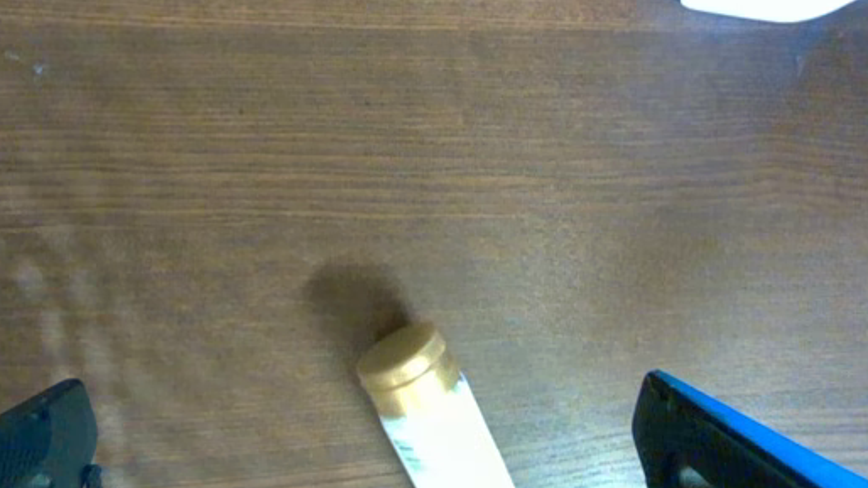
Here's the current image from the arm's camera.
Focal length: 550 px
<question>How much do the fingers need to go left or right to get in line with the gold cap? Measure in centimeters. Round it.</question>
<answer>right by 2 centimetres</answer>
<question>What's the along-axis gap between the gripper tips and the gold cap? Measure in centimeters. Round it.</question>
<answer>13 centimetres</answer>
